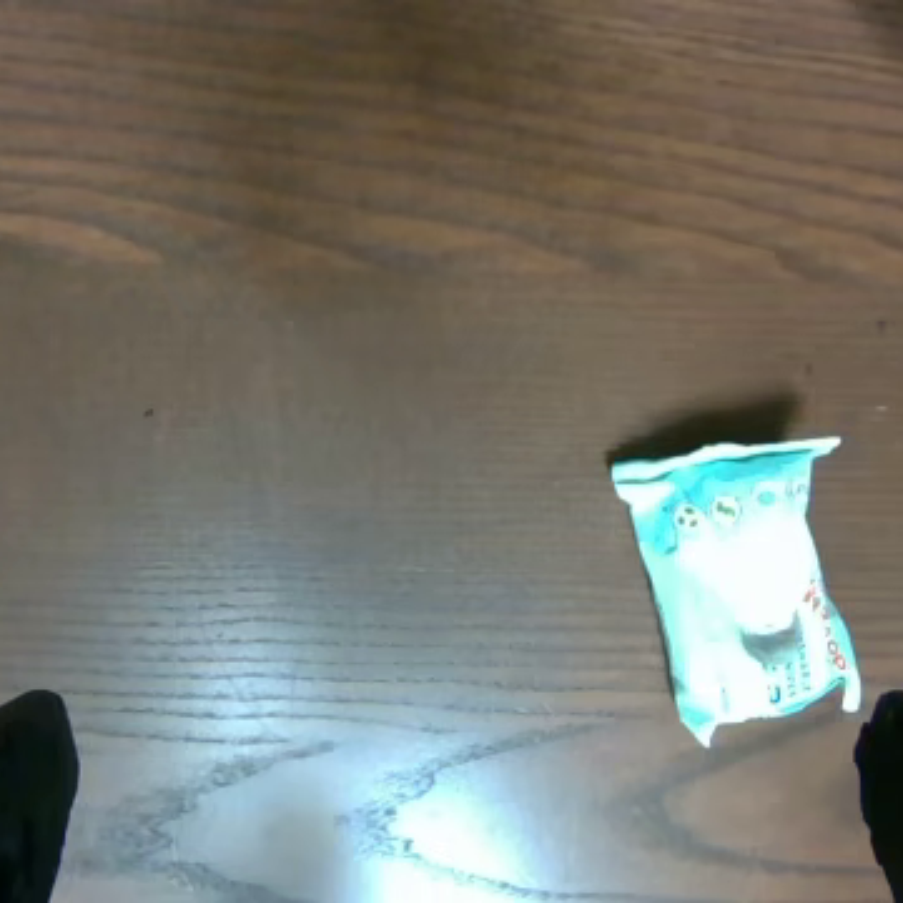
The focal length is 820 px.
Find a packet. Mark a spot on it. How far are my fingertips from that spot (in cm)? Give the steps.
Where the fingertips would meet: pixel (452, 741), depth: about 9.5 cm
Packet: pixel (718, 500), depth: about 31.6 cm
Forward = object depth - fingertip depth = 31.6 - 9.5 = 22.1 cm
Right of the fingertips: about 10.1 cm
Down from the fingertips: about -1.5 cm
Straight-line distance = sqrt(forward^2 + right^2 + down^2) = sqrt(22.1^2 + 10.1^2 + (-1.5)^2) = 24.3 cm
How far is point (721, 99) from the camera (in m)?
0.33
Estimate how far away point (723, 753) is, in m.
0.34
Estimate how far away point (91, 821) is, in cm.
30.3
